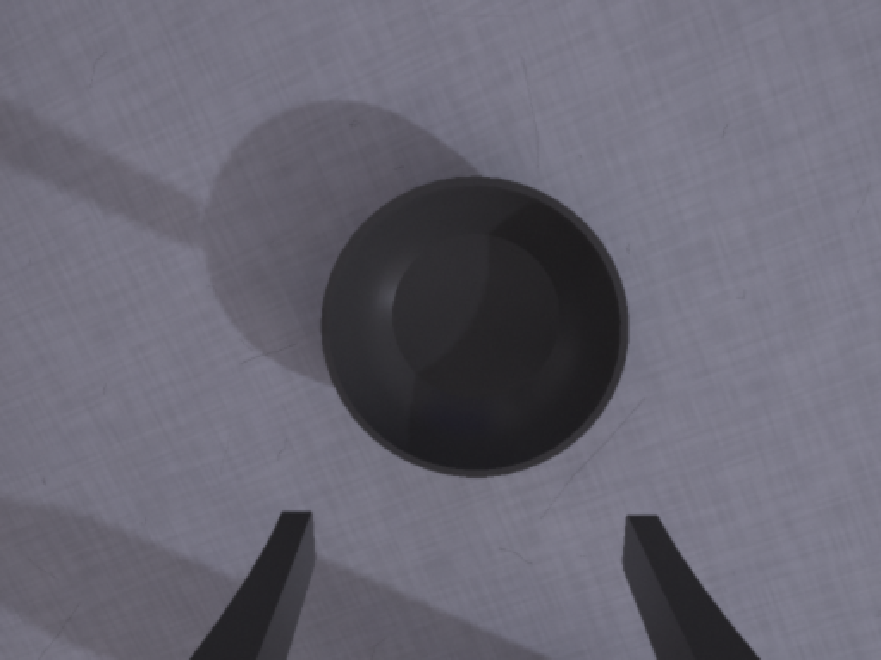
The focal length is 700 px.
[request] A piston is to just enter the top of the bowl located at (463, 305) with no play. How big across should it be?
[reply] 8.9 cm
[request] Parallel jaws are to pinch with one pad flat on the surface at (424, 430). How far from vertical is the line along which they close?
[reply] 56 deg
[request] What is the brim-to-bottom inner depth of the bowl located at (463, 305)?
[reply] 2.5 cm
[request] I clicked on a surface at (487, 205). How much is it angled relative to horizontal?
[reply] 52 deg
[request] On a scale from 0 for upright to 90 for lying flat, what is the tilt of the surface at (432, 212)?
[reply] 38 deg
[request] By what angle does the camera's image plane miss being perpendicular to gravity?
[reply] 13 deg
